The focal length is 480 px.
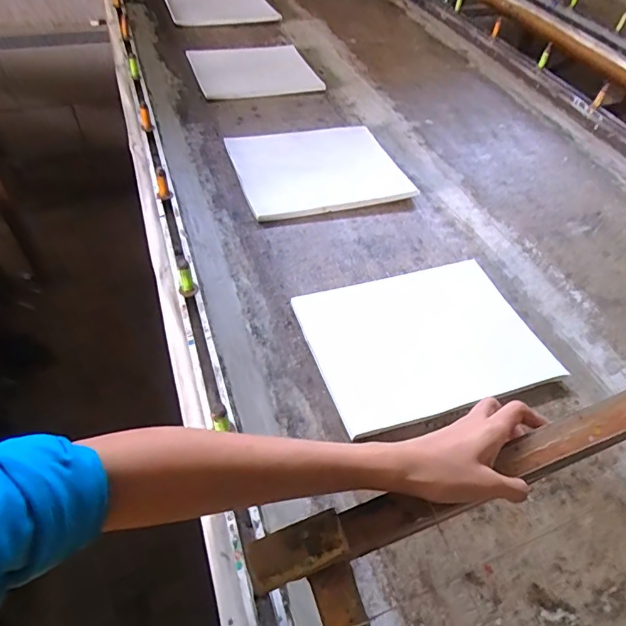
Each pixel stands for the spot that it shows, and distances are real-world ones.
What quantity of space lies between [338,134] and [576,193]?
17.10 inches

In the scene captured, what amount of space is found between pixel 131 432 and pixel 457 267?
48.0cm

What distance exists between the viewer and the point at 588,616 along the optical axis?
16.18 inches

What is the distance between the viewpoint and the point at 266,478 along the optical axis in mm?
332

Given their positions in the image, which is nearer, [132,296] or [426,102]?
[426,102]

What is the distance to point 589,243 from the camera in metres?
0.745

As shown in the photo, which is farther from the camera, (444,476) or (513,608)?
(513,608)

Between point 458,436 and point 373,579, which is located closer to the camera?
point 458,436

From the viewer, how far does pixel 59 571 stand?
3.750 feet

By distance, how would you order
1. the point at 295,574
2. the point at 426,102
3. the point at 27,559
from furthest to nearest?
the point at 426,102
the point at 295,574
the point at 27,559

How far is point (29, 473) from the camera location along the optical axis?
10.27 inches

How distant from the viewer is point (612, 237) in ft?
2.495

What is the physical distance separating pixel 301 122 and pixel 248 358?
52.7 cm

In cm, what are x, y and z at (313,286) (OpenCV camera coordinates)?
(0.1, -3.5, 63.5)

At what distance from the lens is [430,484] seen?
32.9cm

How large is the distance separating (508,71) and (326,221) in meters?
0.769

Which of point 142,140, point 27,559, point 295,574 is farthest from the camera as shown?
point 142,140

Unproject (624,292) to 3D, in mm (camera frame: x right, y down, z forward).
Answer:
(446, -30, 681)

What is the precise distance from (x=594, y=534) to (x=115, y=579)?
1082mm

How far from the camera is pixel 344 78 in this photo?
41.75 inches

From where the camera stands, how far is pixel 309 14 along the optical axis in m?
1.439

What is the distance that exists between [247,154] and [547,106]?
711mm

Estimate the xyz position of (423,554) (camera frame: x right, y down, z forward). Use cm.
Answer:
(9.9, 21.7, 43.3)
